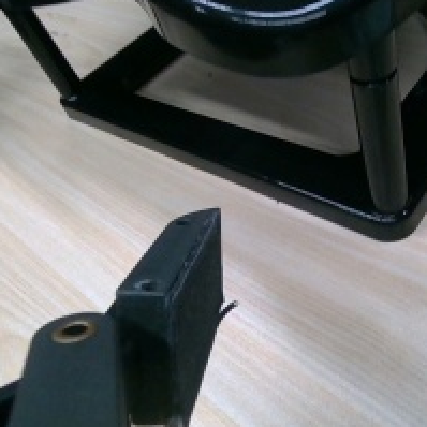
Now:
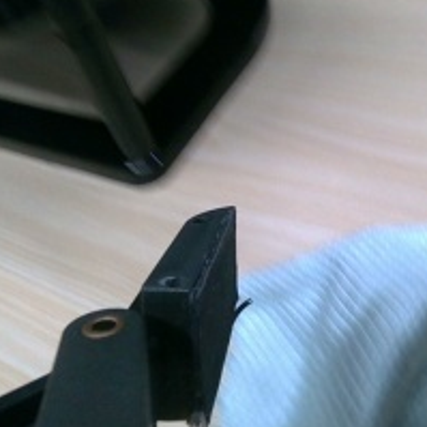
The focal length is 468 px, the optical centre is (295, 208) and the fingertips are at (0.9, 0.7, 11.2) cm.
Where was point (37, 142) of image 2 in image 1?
[263, 175]
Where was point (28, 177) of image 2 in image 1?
[252, 211]
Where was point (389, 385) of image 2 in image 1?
out of view
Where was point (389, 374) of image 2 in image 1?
out of view
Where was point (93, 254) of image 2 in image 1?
[330, 312]
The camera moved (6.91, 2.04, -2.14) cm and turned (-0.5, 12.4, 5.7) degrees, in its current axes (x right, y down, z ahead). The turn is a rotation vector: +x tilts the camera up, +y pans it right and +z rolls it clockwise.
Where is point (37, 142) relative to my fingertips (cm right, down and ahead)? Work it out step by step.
Match in image 1: (263, 175)
Lens distortion: small
Without the rotation = (263, 175) rotated by (0.5, -12.4, -5.7) degrees = (155, 178)
Parallax in x = 155 - 37 = 118 px
Pixels from centre = 155 - 295 = -140 px
Depth = (focal length × move right - pixels from centre × move ahead) / parallax = (468 × 6.91 - (-140) × (-2.14)) / 118 = (3233.88 - 299.6) / 118 = 2934.28 / 118 = 24.9 cm
Right of the camera = (x - centre x) × depth / focal length = (37 - 295) × 24.9 / 468 = -13.7 cm
Down from the camera = (y - centre y) × depth / focal length = (142 - 208) × 24.9 / 468 = -3.5 cm
From the fingertips = (right, down, depth) - fingertips = (-13.7, -3.5, 24.9) - (0.9, 0.7, 11.2) = (-14.6, -4.2, 13.7) cm
Between the fingers? no
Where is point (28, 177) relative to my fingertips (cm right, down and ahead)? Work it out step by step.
Match in image 1: (252, 211)
Lens distortion: small
Without the rotation = (252, 211) rotated by (0.5, -12.4, -5.7) degrees = (147, 217)
Parallax in x = 147 - 28 = 119 px
Pixels from centre = 147 - 295 = -148 px
Depth = (focal length × move right - pixels from centre × move ahead) / parallax = (468 × 6.91 - (-148) × (-2.14)) / 119 = (3233.88 - 316.72) / 119 = 2917.16 / 119 = 24.5 cm
Right of the camera = (x - centre x) × depth / focal length = (28 - 295) × 24.5 / 468 = -14.0 cm
Down from the camera = (y - centre y) × depth / focal length = (177 - 208) × 24.5 / 468 = -1.6 cm
From the fingertips = (right, down, depth) - fingertips = (-14.0, -1.6, 24.5) - (0.9, 0.7, 11.2) = (-14.9, -2.3, 13.3) cm
Between the fingers? no
